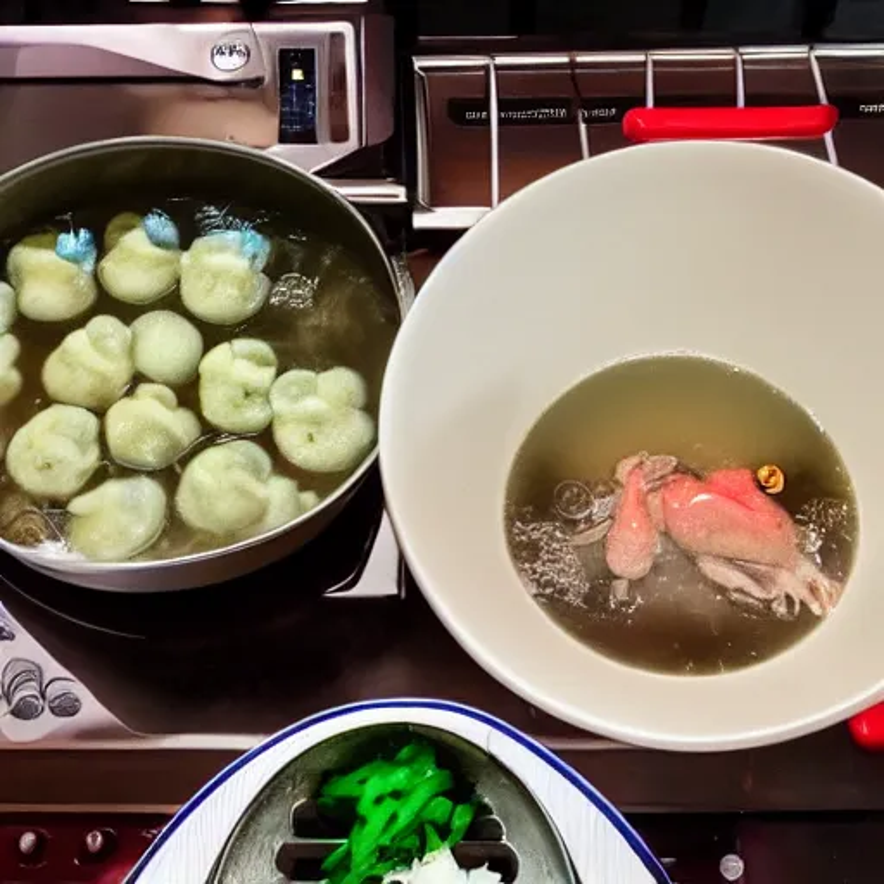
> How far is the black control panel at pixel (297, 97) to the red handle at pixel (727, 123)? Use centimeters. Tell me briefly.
It's about 24.6 cm.
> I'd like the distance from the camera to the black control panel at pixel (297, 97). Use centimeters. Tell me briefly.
Roughly 96.1 cm.
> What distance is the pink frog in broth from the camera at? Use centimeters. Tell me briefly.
88.8 cm.
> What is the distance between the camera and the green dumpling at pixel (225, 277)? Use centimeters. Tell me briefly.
It's 92.3 cm away.
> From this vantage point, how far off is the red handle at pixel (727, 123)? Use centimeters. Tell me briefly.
That's 87.1 cm.
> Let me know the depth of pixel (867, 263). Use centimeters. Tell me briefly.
It's roughly 85.5 cm from the lens.
